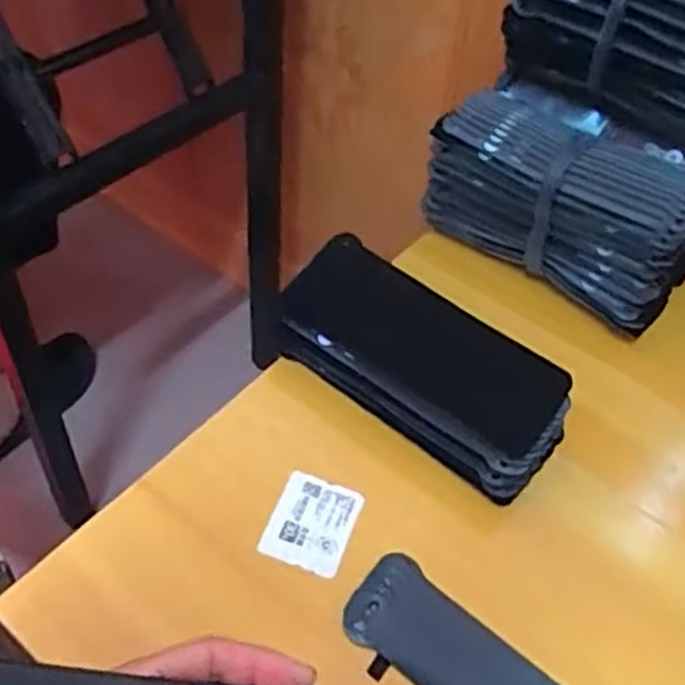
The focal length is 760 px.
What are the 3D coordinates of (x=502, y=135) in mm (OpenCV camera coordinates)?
(121, -157, 568)

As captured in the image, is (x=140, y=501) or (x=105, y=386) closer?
(x=140, y=501)

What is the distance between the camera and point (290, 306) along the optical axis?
0.566 metres

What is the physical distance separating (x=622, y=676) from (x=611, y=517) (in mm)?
97

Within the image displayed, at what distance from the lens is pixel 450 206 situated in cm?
63.7

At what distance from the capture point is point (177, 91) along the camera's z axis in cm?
79.4

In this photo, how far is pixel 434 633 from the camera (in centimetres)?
43.5

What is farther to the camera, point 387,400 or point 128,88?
point 128,88

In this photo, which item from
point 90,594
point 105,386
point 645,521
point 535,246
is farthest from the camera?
point 105,386

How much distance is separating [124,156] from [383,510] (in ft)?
1.331

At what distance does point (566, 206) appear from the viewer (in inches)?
21.61

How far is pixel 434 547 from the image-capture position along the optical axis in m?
0.477

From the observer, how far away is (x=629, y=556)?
18.88 inches

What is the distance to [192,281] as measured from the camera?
56.51 inches

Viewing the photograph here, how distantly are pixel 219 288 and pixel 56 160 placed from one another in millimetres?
607

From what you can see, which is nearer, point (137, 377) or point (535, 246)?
point (535, 246)

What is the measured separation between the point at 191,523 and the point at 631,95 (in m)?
0.440

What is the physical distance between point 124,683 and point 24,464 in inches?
33.20

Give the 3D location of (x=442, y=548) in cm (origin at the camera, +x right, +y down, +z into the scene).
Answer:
(6.2, 12.6, 47.7)

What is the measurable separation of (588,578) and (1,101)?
1.824 ft

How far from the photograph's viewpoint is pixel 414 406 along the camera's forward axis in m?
0.493

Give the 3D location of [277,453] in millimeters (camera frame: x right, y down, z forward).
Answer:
(-42, 71, 499)

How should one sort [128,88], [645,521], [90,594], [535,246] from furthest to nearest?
[128,88]
[535,246]
[645,521]
[90,594]
